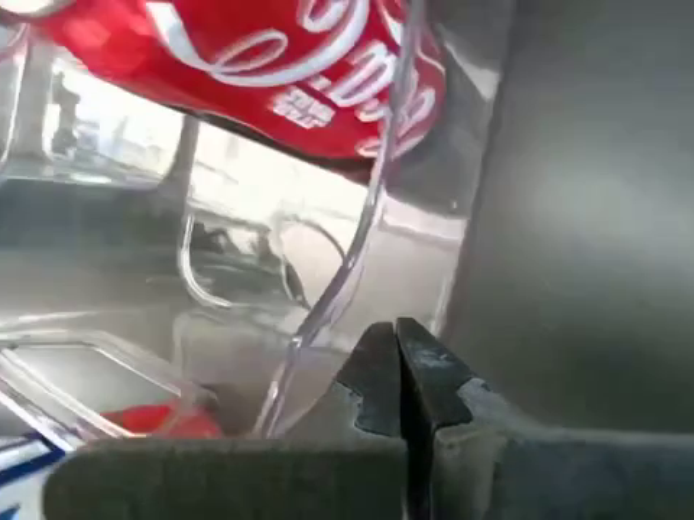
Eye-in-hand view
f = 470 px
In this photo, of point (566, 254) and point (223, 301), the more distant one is point (223, 301).
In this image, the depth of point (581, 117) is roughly 6.0 inches.
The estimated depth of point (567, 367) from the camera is 5.9 inches.
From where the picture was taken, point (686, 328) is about 5.3 inches away.
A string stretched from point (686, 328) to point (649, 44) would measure 3.4 inches.
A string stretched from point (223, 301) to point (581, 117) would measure 6.8 inches.
